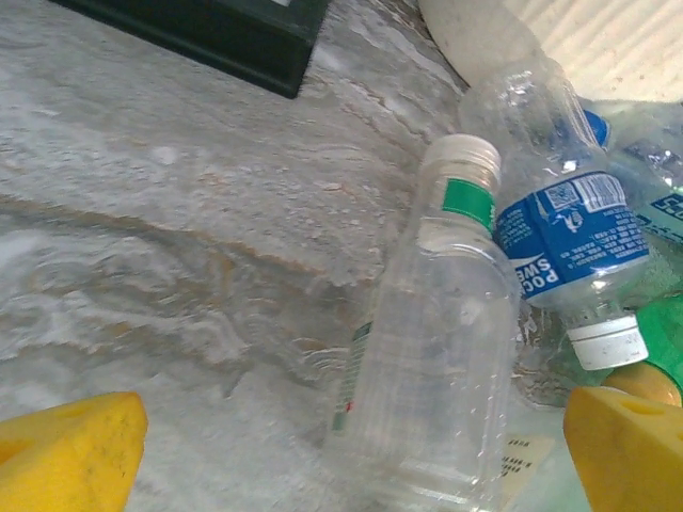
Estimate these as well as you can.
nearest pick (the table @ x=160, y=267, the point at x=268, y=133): The table @ x=160, y=267
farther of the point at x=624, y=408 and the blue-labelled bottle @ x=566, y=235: The blue-labelled bottle @ x=566, y=235
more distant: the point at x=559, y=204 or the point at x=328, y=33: The point at x=328, y=33
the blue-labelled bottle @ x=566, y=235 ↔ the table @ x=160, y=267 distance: 18.5 cm
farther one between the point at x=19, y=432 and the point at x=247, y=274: The point at x=247, y=274
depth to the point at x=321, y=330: 19.8 cm
